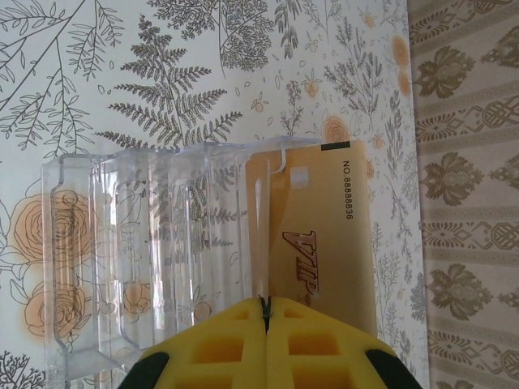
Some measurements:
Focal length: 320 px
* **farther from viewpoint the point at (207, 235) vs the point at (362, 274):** point at (207, 235)
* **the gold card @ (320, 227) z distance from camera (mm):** 130
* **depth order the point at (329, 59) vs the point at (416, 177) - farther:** point at (416, 177)
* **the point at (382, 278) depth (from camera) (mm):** 333
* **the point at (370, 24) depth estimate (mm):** 356
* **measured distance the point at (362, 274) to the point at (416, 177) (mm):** 314
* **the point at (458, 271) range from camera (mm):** 391
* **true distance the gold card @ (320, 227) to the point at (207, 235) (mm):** 105
